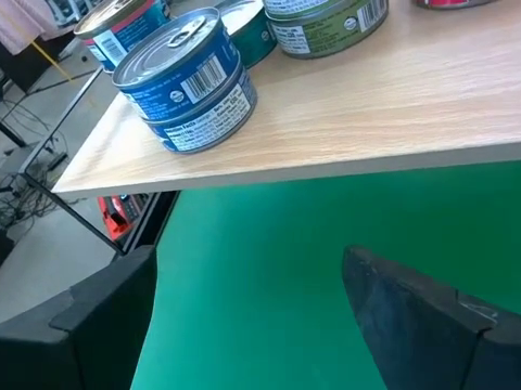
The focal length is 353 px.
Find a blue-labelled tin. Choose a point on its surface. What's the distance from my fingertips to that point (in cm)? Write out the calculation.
Where the fingertips would meet: pixel (251, 259), depth ≈ 11.0 cm
Blue-labelled tin: pixel (185, 78), depth ≈ 21.3 cm
Forward = object depth - fingertip depth = 21.3 - 11.0 = 10.3 cm
Right of the fingertips ≈ -3.1 cm
Down from the fingertips ≈ -9.2 cm
Distance = sqrt(forward^2 + right^2 + down^2) = sqrt(10.3^2 + (-3.1)^2 + (-9.2)^2) = 14.2 cm
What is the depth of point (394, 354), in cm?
8.0
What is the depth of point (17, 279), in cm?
213.2
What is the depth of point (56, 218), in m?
2.367
